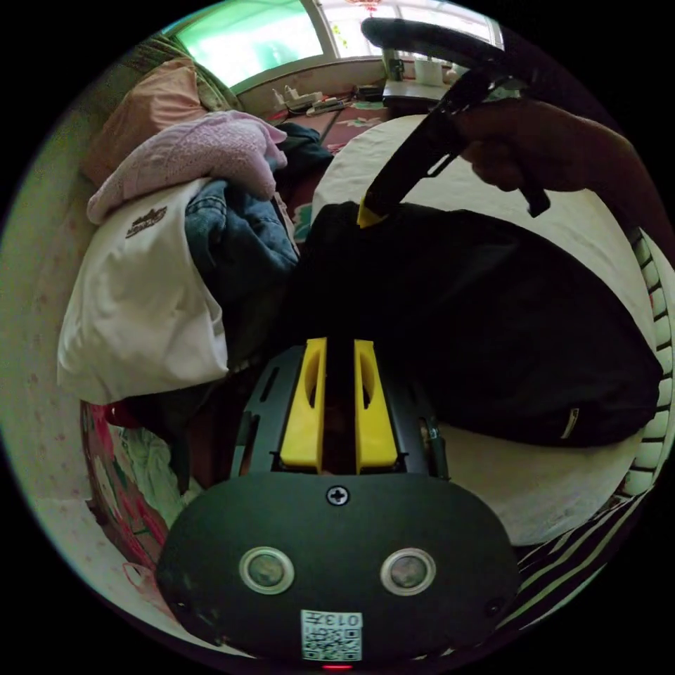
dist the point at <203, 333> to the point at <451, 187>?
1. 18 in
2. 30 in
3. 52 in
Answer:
1.
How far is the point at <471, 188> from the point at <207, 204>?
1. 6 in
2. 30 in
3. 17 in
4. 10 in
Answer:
3.
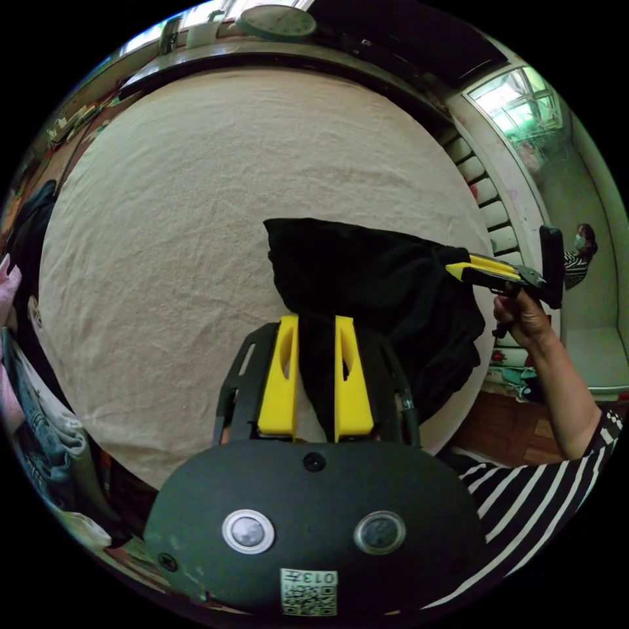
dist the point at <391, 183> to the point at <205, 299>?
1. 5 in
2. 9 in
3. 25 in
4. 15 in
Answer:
4.
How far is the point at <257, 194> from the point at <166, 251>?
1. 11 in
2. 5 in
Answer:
2.
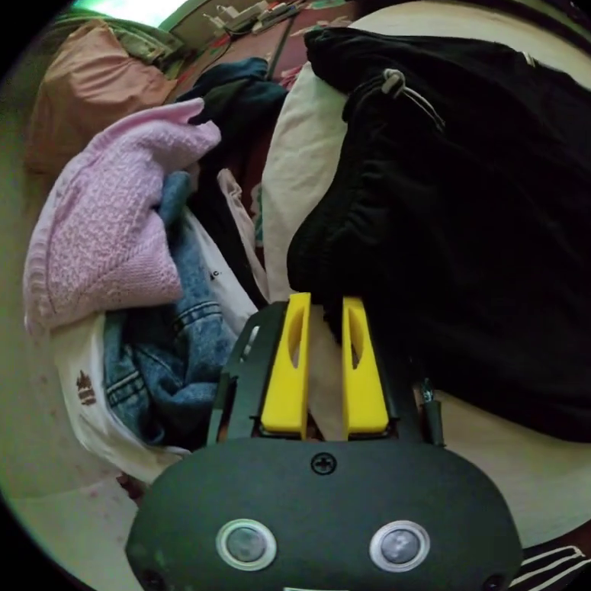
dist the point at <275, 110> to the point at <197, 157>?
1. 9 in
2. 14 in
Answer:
1.
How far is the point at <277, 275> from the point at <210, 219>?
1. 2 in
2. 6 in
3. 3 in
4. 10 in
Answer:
2.
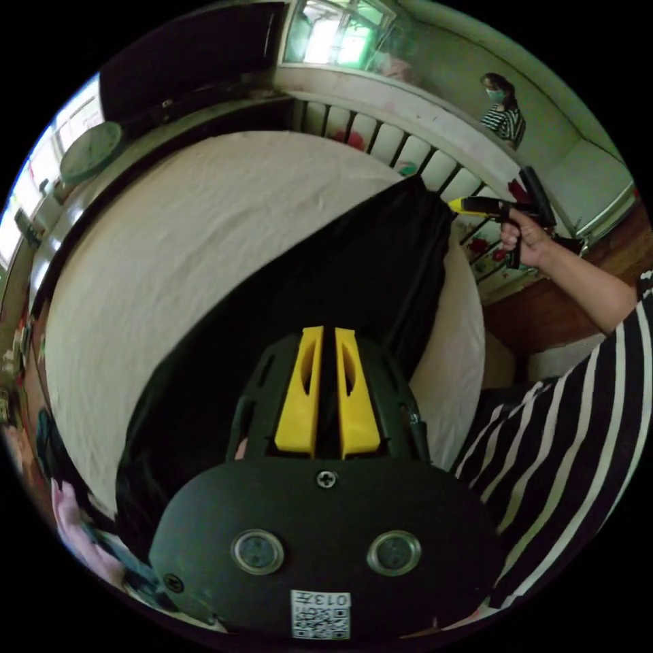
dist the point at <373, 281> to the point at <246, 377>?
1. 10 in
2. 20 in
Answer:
1.
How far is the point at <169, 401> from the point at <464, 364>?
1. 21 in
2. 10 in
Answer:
1.
